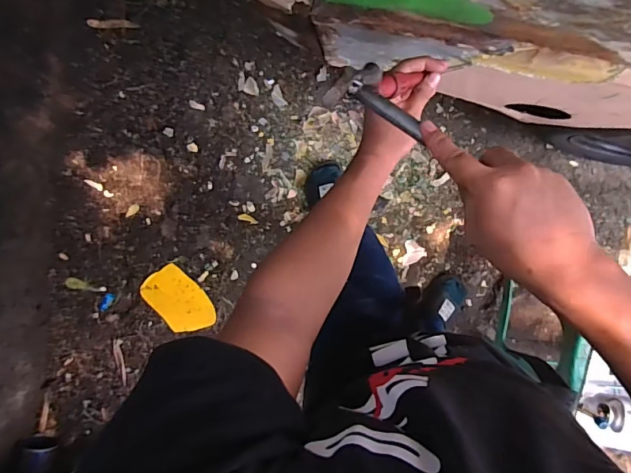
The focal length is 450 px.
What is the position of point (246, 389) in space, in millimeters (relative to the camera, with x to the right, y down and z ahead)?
(-45, 102, 298)

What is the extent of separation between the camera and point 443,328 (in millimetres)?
1269

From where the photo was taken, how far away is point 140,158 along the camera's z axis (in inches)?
51.76

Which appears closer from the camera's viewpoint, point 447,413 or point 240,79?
point 447,413

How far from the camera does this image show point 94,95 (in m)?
1.306

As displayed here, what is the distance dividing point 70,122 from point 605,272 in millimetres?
1382

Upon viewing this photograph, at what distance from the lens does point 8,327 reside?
119.2 cm

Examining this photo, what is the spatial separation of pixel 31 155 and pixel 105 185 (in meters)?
0.190

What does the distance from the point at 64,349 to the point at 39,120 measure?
2.079ft

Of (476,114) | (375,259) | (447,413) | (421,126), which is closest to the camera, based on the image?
(447,413)

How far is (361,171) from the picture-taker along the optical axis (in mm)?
506

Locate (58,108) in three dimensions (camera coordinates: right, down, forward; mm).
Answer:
(-684, -340, 1254)

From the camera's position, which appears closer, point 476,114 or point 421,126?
point 421,126

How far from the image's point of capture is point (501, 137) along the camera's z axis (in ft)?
4.080

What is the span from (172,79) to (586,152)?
1129 millimetres

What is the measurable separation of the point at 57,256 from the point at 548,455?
53.13 inches

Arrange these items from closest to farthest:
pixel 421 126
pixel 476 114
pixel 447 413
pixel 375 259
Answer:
pixel 447 413 → pixel 421 126 → pixel 375 259 → pixel 476 114

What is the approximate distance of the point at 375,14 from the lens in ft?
1.705

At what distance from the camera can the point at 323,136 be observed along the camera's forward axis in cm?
128.2

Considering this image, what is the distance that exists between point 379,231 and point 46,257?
923 mm

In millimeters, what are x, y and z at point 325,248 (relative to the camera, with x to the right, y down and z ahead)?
(11, 13, 456)

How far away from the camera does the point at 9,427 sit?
1.235 metres
